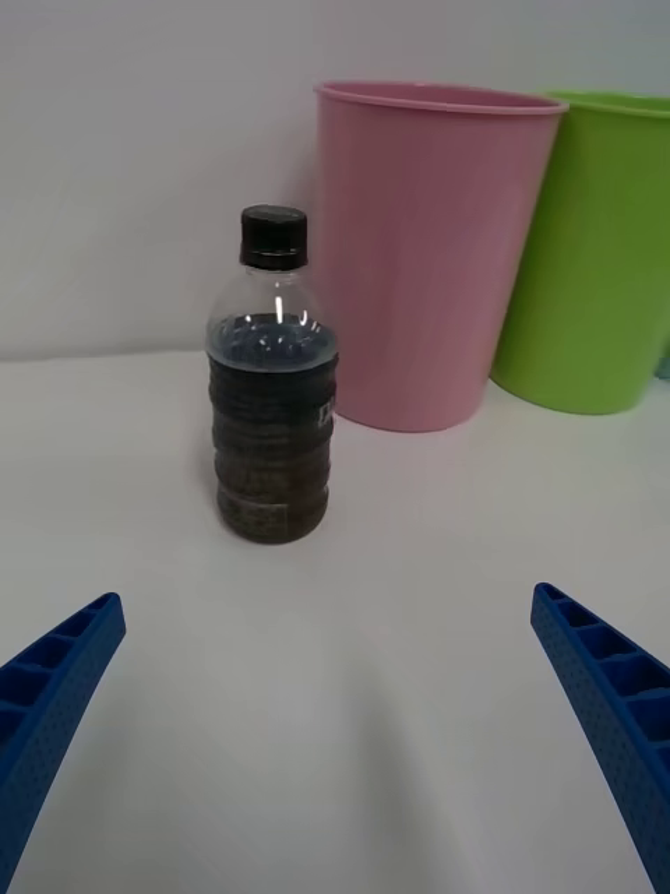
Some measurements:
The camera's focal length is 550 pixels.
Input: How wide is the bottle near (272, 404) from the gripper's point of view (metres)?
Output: ~0.063 metres
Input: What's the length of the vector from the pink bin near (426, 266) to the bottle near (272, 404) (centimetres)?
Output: ~15.6 centimetres
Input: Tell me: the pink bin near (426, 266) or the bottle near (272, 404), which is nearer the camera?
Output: the bottle
